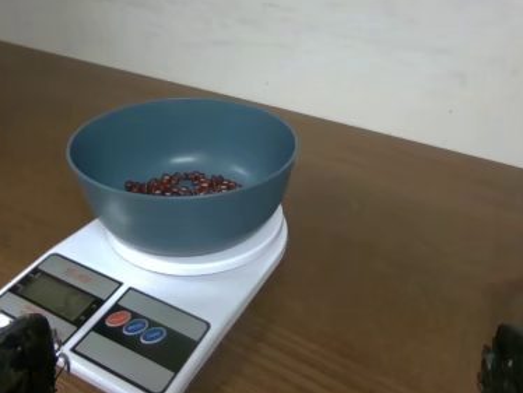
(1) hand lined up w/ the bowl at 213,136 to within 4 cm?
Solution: no
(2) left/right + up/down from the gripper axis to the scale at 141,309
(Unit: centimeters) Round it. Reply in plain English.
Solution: To line the gripper up with the scale at 141,309 in its own frame, it should move 9 cm to the left and 13 cm down.
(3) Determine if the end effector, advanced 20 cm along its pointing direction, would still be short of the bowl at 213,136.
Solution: yes
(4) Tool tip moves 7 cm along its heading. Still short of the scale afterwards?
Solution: yes
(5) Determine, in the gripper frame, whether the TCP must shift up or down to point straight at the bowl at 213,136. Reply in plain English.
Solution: In the gripper frame, pointing straight at the bowl at 213,136 requires the gripper to move down.
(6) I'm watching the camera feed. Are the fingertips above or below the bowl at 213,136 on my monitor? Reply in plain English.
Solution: The fingertips appear below the bowl at 213,136 in the 2D image.
